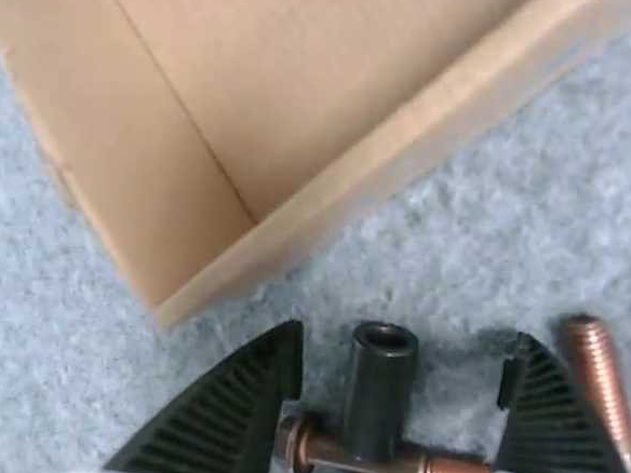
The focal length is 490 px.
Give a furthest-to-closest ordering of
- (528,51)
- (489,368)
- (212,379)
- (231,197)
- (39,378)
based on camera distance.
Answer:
(39,378)
(231,197)
(489,368)
(212,379)
(528,51)

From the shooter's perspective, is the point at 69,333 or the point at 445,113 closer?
the point at 445,113

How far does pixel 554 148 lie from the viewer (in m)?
0.109

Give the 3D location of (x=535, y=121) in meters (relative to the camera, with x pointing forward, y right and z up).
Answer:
(0.111, 0.051, 0.026)

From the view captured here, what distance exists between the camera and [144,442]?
81mm

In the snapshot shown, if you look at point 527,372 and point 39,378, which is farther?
point 39,378

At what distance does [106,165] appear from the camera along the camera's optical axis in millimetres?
129

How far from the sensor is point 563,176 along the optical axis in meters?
0.109

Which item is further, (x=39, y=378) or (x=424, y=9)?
(x=39, y=378)

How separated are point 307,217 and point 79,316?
0.184 m

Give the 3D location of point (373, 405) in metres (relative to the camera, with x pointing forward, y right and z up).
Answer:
(0.134, 0.016, -0.047)

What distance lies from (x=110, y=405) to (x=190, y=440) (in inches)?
6.83

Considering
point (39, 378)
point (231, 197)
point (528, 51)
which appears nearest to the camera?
point (528, 51)

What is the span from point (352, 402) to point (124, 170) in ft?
0.292

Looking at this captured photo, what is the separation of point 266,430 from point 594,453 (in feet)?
0.202

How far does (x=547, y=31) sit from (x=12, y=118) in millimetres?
239

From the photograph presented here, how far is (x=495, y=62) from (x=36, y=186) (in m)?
0.224

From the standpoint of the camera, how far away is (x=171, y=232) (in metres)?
0.129

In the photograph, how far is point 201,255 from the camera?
5.20 inches

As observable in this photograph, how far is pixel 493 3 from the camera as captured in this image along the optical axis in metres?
0.109

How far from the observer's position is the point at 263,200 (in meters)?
0.156

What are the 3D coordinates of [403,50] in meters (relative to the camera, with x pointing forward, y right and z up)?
(0.122, 0.022, 0.047)

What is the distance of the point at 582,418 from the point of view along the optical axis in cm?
8.5
